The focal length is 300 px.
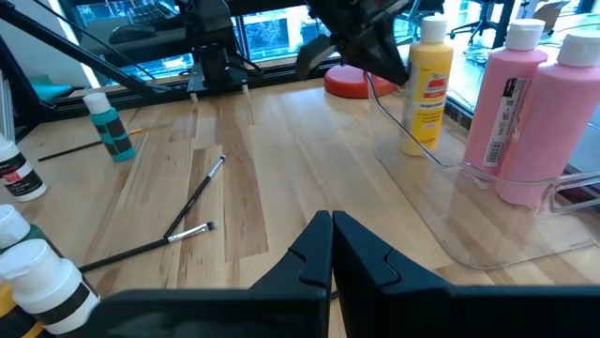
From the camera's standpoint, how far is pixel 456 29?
3.529 m

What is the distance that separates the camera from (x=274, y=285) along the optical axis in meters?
0.057

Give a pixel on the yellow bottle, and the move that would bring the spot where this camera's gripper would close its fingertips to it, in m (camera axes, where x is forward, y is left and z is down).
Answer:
[427, 80], offset (0.235, -0.127, -0.120)

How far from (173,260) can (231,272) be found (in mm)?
63

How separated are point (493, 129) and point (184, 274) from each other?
34.5 centimetres

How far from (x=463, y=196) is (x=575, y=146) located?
10.6 cm

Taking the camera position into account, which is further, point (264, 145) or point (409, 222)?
point (264, 145)

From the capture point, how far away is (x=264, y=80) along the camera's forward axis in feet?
2.180

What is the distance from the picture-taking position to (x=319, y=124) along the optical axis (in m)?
0.503

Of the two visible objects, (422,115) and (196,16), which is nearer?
(422,115)

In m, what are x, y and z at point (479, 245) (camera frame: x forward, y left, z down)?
(0.282, -0.162, 0.071)

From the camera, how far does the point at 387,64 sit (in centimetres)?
35.1

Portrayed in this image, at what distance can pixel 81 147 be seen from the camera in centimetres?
50.2

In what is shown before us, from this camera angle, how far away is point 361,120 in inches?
19.81

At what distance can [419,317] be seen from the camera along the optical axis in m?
0.042

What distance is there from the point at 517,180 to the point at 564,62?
11.4 cm

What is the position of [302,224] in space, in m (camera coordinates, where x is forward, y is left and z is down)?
(0.323, 0.004, 0.058)

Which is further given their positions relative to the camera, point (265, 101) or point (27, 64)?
point (27, 64)
